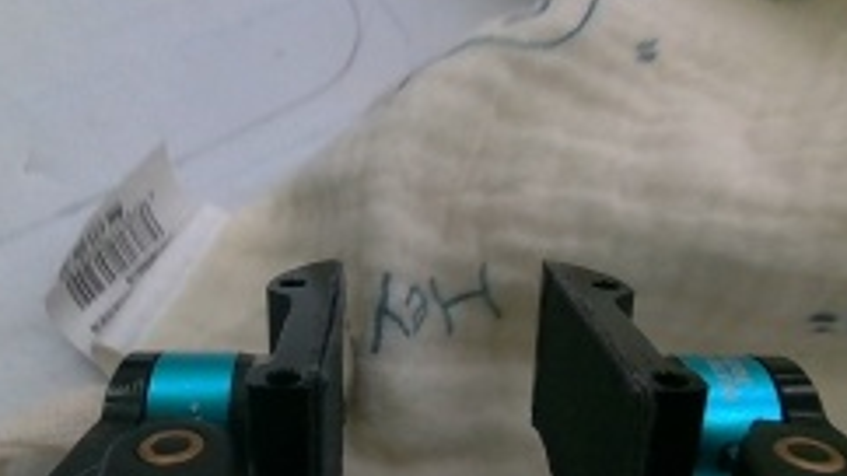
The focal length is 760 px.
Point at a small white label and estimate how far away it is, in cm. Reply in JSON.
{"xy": [141, 211], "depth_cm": 11.0}
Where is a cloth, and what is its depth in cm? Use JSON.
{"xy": [600, 141], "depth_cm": 11.3}
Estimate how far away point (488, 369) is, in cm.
9.9
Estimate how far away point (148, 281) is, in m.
0.107
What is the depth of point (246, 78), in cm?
14.9
